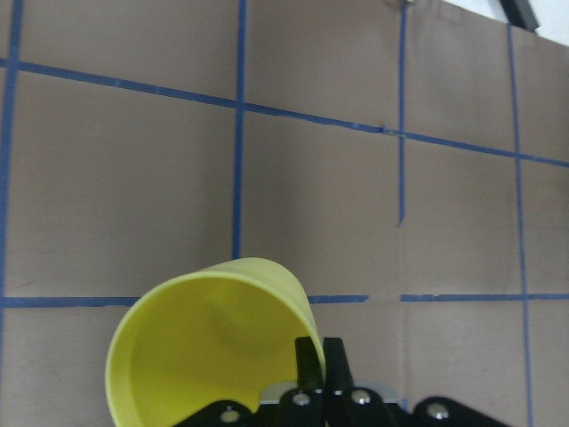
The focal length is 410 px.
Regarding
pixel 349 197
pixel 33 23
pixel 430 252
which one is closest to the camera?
pixel 33 23

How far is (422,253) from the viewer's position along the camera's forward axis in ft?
1.98

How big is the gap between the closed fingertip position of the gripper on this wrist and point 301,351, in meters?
0.02

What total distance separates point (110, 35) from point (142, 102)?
8.0 centimetres

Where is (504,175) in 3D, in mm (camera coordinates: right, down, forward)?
(360, -65, 682)

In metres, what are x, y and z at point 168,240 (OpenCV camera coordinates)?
(-0.133, 0.029, 0.463)

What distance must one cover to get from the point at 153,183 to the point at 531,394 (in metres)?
0.67

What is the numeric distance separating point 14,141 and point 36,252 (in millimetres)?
113

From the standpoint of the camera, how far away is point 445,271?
0.62m

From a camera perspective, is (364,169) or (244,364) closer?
(244,364)

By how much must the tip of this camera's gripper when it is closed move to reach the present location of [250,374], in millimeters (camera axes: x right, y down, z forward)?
(-30, 21, 43)

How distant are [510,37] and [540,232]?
34.1cm

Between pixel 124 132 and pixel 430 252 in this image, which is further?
pixel 430 252

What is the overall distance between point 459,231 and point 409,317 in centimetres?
15.7

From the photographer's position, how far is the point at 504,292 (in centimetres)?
66.1

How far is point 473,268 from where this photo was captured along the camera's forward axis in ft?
2.10

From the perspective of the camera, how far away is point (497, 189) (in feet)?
2.21

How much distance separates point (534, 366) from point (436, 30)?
565mm

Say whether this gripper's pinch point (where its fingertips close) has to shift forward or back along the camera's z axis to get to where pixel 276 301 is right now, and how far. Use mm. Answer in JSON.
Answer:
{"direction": "forward", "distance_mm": 55}

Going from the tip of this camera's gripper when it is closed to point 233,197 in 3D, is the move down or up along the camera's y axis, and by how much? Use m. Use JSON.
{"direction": "up", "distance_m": 0.078}

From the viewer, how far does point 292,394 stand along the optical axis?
4.54 inches

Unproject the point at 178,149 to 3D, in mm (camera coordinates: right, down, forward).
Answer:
(-125, -76, 475)

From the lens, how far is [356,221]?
0.56 meters

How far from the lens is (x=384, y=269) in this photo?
0.57m

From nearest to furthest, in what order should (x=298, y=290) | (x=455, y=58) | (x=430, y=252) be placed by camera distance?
1. (x=298, y=290)
2. (x=430, y=252)
3. (x=455, y=58)

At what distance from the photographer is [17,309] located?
1.323 feet

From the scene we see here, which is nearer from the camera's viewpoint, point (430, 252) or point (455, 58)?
point (430, 252)
